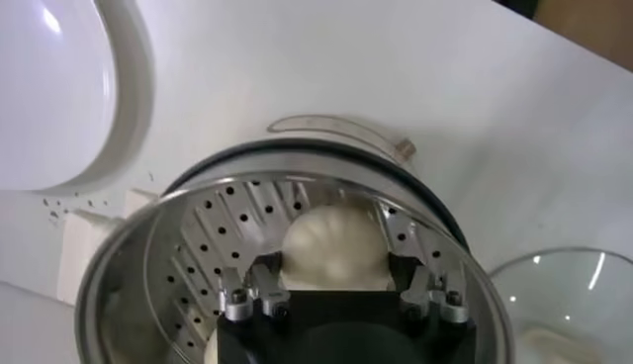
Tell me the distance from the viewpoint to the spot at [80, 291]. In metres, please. 0.205 metres
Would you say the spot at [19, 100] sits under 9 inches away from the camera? no
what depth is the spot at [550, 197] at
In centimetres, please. 39.5 centimetres
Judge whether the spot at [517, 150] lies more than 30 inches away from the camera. no
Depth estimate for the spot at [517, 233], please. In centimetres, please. 41.5 centimetres
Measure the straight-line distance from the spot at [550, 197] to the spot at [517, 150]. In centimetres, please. 7.8 centimetres
